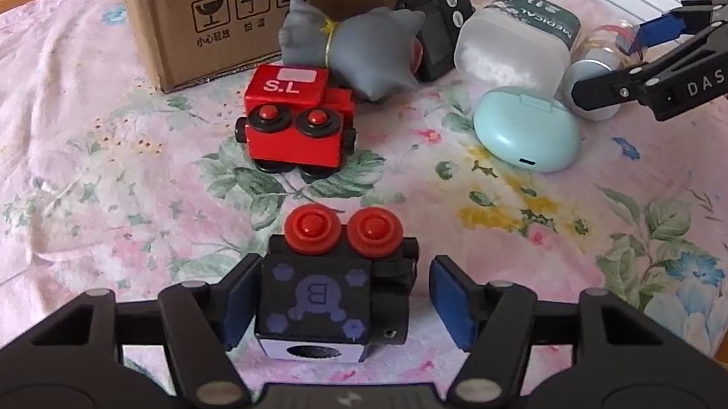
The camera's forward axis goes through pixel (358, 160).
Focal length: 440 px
Question: Output the position of the grey rubber toy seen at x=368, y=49 relative to the camera: x, y, z in centimetres, axes x right, y down, z forward.
Answer: (1.0, -5.4, 21.1)

Question: Locate the red toy train in 3D relative to the camera. Output x, y, z in centimetres, where the axes are x right, y down, z forward.
Answer: (-2.0, -1.6, 18.1)

Question: Along the camera axes (x right, y down, z forward), how far is the black timer from the camera in each direction? Give signed values in centimetres.
Answer: (6.2, -9.5, 25.7)

